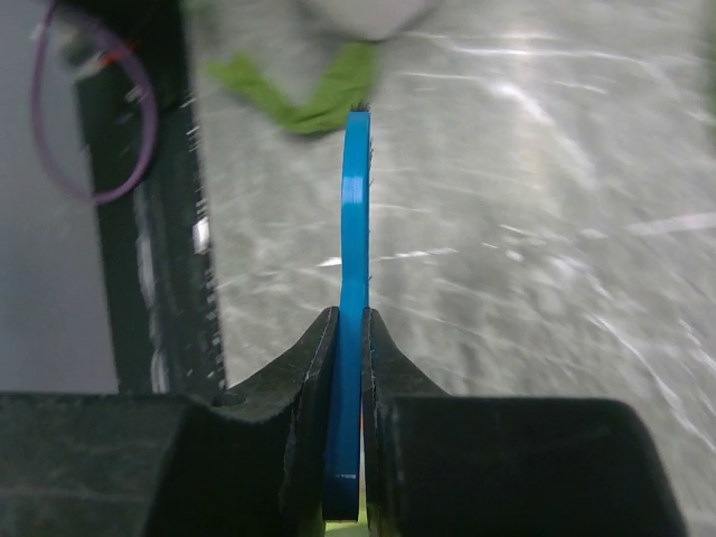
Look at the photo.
Distance, the green scrap @ (319, 91) to pixel (223, 289)? Tell me briefly. distance from the green scrap @ (319, 91) to pixel (223, 289) is roughly 187 mm
Is it pixel (223, 289) or the green scrap @ (319, 91) that's farther from the camera? Tell me briefly. As for pixel (223, 289) and the green scrap @ (319, 91), the farther away is pixel (223, 289).
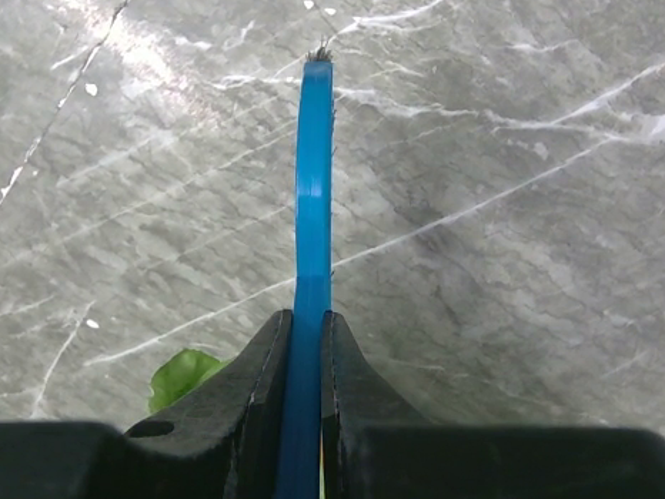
Distance, the blue strip @ (314, 173) to pixel (488, 218)? Tell me briefly. distance from the blue strip @ (314, 173) to pixel (488, 218) is roughly 173 mm
Is it pixel (146, 250) or the blue strip @ (314, 173) that's farther from the camera? Tell me briefly. As for pixel (146, 250) and the blue strip @ (314, 173), the farther away is pixel (146, 250).
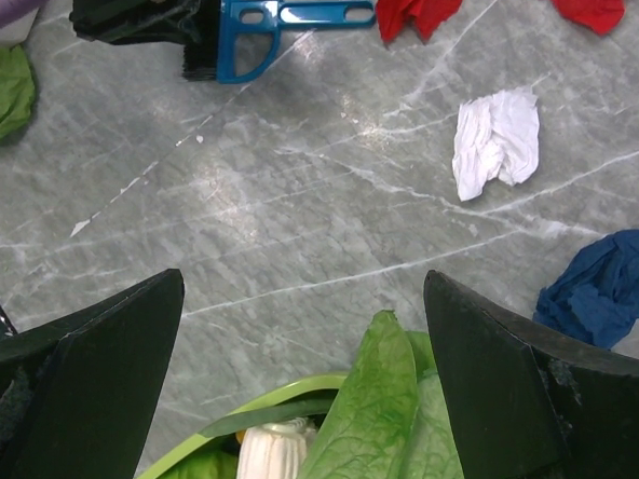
Distance, the grey marble bench @ (287, 189) to the crumpled paper scraps @ (422, 0)? Tell me briefly. distance from the grey marble bench @ (287, 189) to the crumpled paper scraps @ (422, 0) is roughly 168 mm
Is it pixel (407, 216) or pixel (51, 364) that's farther from the camera? Tell me briefly. As for pixel (407, 216) and pixel (51, 364), the farther away is pixel (407, 216).
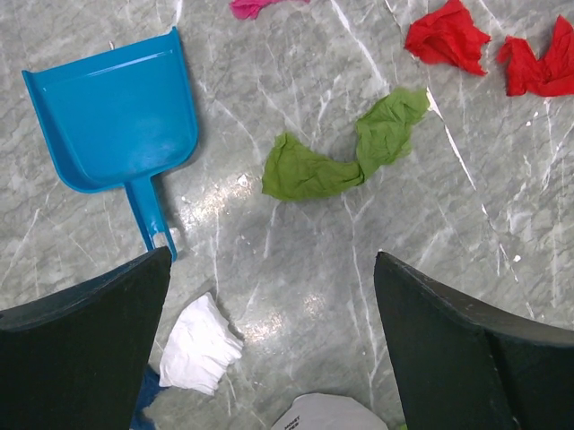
Distance, the counter @ (448, 224) to the paper scraps @ (538, 63)? Tell me briefly. distance from the counter @ (448, 224) to the paper scraps @ (538, 63) is roughly 154 mm
